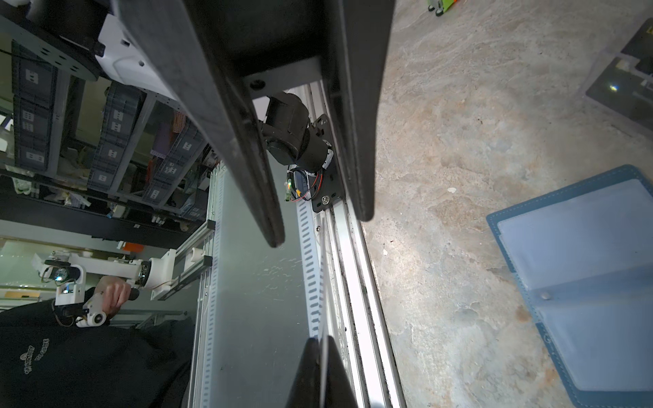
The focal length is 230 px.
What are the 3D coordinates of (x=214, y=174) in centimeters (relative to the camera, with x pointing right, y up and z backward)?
(-38.9, 16.4, -89.1)

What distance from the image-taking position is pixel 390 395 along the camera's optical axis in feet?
0.881

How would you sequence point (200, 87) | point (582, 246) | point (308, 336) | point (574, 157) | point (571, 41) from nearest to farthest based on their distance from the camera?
point (200, 87) < point (582, 246) < point (574, 157) < point (571, 41) < point (308, 336)

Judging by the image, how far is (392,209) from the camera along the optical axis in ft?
1.081

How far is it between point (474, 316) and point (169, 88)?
11.62 inches

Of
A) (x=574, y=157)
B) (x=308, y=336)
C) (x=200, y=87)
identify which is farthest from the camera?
(x=308, y=336)

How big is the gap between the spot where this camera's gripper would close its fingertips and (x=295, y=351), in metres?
0.328

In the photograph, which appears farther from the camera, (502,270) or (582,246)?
(502,270)

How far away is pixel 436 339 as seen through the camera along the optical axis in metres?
0.253

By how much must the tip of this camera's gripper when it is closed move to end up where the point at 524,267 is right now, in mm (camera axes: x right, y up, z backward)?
(194, 10, -116)

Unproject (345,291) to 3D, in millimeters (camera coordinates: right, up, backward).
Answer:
(46, -101, -349)

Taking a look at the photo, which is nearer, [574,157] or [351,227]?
[574,157]

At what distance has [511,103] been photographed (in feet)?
0.854

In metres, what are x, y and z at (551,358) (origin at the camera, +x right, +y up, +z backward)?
(0.197, -0.106, -0.189)

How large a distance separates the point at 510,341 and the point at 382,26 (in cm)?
27.0

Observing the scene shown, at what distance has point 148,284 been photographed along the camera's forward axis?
2.723ft

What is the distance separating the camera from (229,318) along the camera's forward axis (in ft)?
1.794

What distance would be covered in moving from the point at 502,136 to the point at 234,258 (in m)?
0.577

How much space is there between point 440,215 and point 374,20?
0.264 m

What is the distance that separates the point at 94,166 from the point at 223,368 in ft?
8.392

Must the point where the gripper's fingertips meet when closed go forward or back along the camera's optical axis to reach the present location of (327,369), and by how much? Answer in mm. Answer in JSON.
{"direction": "back", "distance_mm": 23}

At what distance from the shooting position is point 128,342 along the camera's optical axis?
2.571 feet

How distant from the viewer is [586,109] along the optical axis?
21.6 centimetres

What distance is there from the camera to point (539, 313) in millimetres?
197

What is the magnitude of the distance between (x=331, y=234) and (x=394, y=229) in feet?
0.362

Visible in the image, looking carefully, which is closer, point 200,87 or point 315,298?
point 200,87

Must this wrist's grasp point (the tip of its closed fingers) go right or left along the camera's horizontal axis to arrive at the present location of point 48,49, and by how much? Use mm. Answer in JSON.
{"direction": "left", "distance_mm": 262}
